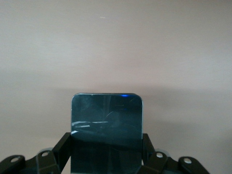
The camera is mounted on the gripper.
In the depth comparison of the black phone at 106,123 and the spot at pixel 222,55, the closer one is the black phone at 106,123.
The vector from the spot at pixel 136,158 to the black phone at 106,123 has a length of 0.048 m.
A string stretched from the spot at pixel 197,150 to the spot at pixel 105,29 would measure 0.262 m.
The distance between the camera and the spot at pixel 136,158 comes out to 0.146 m.
The camera depth at the spot at pixel 105,29 is 0.226 m.
